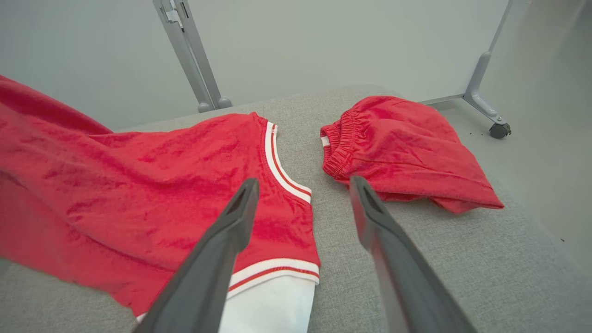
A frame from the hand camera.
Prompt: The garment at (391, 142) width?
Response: My estimate is 18.1 centimetres.

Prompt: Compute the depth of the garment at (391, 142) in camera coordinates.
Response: I'd say 23.3 centimetres.

